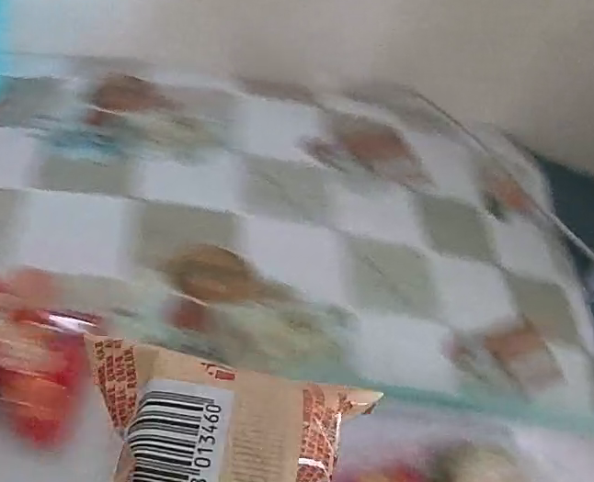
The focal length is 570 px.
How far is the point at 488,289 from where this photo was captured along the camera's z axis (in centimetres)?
39.6

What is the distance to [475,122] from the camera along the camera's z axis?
20.85 inches

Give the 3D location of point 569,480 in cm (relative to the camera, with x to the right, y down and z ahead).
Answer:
(18.7, 14.2, 31.8)

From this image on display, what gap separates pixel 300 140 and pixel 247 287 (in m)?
0.148

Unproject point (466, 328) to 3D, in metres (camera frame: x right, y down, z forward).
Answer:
(0.114, 0.053, 0.365)

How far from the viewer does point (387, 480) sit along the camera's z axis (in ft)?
0.797

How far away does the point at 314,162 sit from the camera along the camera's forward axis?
417mm

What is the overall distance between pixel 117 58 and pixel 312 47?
15.7 centimetres

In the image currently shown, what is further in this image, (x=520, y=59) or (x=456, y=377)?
(x=520, y=59)

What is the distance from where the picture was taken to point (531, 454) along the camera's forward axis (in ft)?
1.044

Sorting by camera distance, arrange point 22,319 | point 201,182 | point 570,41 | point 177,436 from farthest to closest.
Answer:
1. point 570,41
2. point 201,182
3. point 22,319
4. point 177,436

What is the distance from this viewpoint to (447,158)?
1.555 ft

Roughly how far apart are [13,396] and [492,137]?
46.9 cm

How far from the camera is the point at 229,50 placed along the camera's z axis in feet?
1.472

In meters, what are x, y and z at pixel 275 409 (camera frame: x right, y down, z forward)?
(-0.004, 0.030, 0.098)

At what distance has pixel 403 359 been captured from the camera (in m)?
0.331

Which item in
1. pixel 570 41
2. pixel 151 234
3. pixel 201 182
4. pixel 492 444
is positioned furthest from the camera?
pixel 570 41

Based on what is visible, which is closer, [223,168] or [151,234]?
[151,234]

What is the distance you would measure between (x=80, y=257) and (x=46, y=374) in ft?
0.301

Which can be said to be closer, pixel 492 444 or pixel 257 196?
pixel 492 444

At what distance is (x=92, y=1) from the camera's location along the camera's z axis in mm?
393

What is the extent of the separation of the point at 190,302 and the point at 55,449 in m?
0.111

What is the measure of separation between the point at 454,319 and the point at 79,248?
24.1cm
